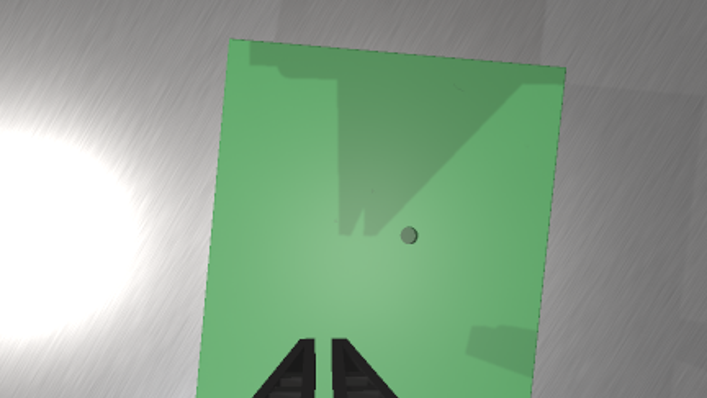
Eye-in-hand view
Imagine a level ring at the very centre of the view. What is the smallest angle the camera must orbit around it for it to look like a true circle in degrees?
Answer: 4
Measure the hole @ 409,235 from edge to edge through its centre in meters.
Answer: 0.006
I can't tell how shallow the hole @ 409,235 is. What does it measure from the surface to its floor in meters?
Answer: 0.010
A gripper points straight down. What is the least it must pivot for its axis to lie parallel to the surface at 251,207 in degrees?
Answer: 90
